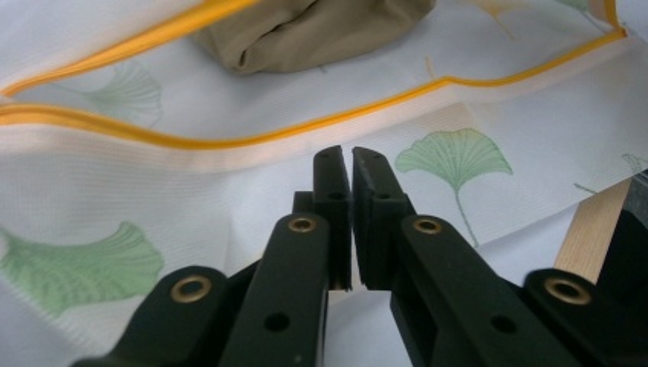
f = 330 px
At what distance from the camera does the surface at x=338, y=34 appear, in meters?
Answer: 0.190 meters
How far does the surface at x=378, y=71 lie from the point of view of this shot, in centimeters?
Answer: 18.8 centimeters
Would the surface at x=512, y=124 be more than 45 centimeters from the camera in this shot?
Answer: no
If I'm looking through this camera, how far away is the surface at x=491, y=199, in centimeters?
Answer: 15.8 centimeters
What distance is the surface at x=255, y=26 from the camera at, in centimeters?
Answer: 17.2 centimeters
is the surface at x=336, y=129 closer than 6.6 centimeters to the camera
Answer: no
